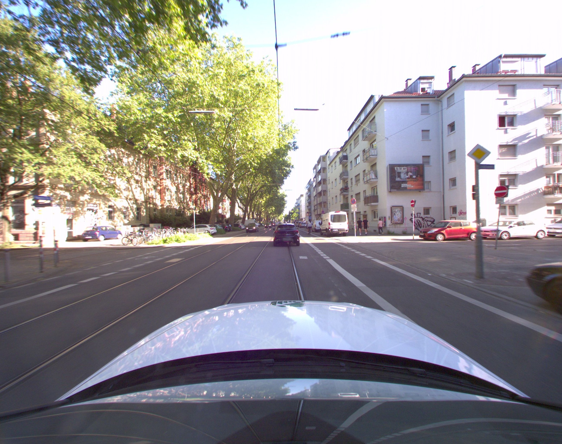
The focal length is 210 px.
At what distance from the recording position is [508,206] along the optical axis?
1940 centimetres

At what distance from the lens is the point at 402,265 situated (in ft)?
24.5

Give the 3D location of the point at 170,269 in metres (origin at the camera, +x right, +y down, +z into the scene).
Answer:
(-3.87, 1.62, 7.12)

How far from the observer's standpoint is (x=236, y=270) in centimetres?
684

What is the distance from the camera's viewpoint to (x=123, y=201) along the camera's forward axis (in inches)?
1096

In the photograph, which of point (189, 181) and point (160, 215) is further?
point (189, 181)

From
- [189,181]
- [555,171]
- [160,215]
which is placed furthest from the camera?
[189,181]

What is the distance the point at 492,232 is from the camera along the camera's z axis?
15.5 metres

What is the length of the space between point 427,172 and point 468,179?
3724mm

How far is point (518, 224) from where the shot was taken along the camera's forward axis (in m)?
15.5

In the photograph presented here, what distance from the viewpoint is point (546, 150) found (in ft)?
70.2

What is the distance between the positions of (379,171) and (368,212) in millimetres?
5402

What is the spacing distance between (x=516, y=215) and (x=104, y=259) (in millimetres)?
31739

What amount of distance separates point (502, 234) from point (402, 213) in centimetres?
785

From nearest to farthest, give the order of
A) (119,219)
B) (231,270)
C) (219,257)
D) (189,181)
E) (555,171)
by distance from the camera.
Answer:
(231,270) → (219,257) → (555,171) → (119,219) → (189,181)

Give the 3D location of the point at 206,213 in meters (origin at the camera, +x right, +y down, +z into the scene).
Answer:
(-17.96, -1.74, 48.23)

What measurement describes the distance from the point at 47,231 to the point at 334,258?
25.2 metres

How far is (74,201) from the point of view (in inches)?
840

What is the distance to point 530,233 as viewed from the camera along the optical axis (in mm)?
15225

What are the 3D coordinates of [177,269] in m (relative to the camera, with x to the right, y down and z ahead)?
(-3.61, 1.62, 7.07)

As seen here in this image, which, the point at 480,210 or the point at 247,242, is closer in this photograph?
the point at 247,242

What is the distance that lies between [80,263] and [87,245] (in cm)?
1024

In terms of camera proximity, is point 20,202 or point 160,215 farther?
point 160,215
